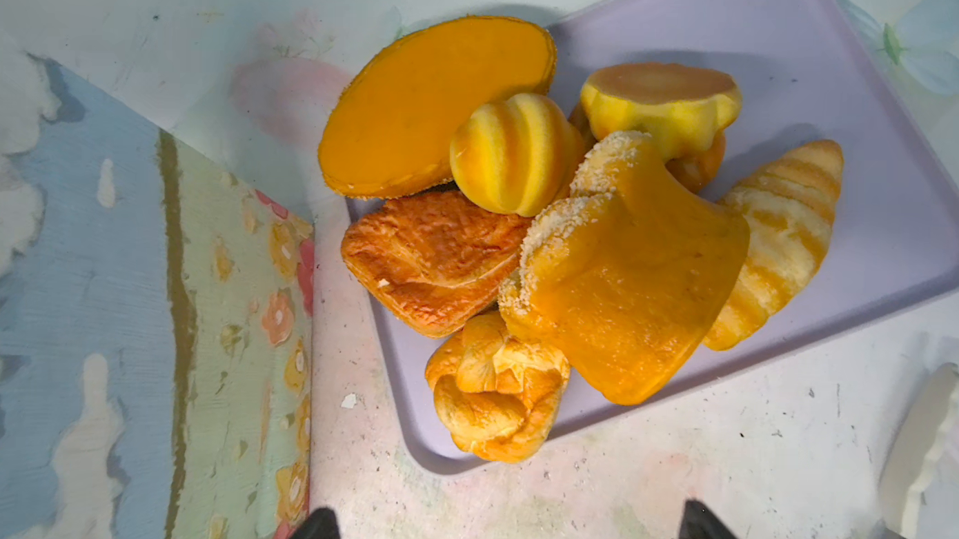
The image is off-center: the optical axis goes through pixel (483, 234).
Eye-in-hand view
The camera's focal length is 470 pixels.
[request] Tell me where the striped croissant is, measured from the fingertips: x, y, z in mm, camera axes x right, y down, z forward.
[reply] (161, -63, 173)
[request] Give me the position of the flat oval bun, taking the gripper's closed fingertip point as the reference, in mm along the camera axes (x right, y down, z forward).
[reply] (-42, -150, 215)
